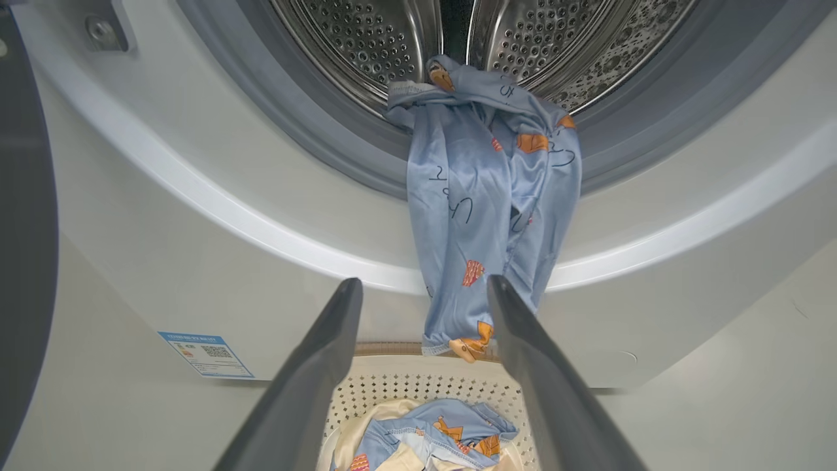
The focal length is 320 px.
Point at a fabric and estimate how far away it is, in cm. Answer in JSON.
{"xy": [495, 154], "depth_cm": 22.0}
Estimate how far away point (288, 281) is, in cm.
26.0
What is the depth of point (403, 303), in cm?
28.0
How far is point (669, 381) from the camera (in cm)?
46.9
